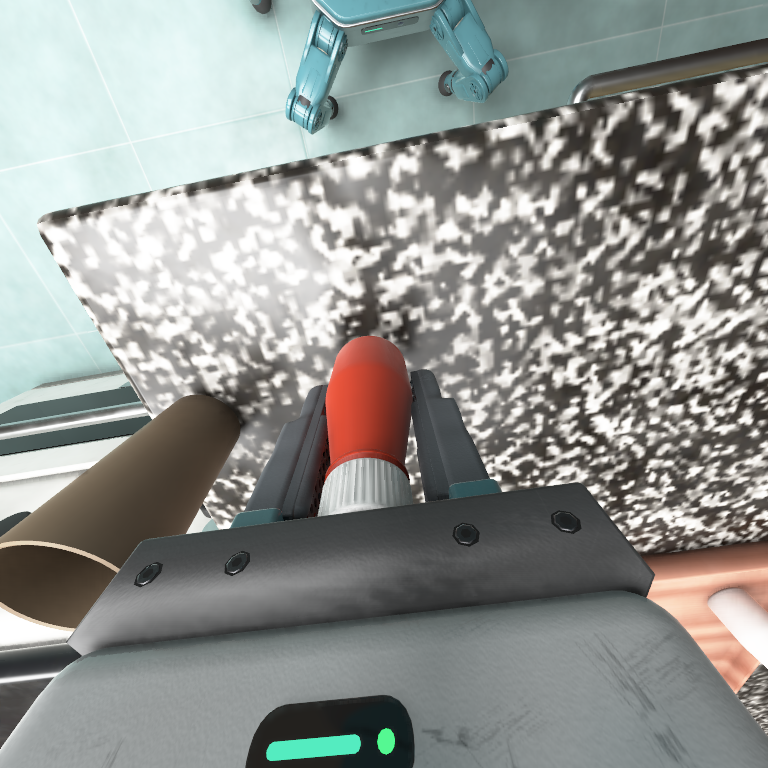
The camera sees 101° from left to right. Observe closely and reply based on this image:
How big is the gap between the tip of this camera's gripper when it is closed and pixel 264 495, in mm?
75

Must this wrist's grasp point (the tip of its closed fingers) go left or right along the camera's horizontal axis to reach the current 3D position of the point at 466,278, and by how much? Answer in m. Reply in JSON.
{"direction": "right", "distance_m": 0.050}

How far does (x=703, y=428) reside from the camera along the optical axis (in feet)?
0.738

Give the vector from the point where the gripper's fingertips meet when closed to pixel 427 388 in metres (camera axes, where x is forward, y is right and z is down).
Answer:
(-0.026, 0.022, -0.007)

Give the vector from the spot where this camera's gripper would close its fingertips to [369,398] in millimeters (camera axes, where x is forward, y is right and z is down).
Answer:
(-50, 0, -4)

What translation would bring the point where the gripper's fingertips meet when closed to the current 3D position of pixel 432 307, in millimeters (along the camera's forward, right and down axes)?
(28, 32, -53)

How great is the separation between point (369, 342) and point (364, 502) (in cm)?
8.6

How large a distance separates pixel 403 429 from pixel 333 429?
0.89 inches

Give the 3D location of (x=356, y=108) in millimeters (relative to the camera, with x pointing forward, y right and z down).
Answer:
(821, -72, -722)

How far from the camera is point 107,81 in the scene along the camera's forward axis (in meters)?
0.786

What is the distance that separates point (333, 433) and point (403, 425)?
2.3 cm

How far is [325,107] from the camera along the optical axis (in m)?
0.676

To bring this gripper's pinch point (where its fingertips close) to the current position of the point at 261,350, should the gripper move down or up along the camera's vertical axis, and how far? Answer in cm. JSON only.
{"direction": "up", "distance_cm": 2.9}

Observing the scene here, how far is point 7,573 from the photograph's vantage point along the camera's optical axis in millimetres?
120

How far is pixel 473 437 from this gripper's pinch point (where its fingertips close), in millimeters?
103

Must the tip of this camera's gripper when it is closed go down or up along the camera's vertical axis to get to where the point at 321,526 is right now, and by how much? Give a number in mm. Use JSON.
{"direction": "down", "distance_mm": 20}

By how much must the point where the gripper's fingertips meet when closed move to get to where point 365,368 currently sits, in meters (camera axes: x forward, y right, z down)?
(-0.036, -0.003, -0.015)

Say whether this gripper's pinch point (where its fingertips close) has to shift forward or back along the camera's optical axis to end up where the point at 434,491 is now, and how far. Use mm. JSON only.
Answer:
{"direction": "back", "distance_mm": 72}

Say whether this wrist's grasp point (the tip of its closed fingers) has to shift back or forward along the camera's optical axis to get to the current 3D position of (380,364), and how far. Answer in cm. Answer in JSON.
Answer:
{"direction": "back", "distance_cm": 3.2}

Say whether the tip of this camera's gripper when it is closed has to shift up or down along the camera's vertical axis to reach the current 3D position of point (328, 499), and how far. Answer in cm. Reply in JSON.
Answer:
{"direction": "down", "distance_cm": 1.8}
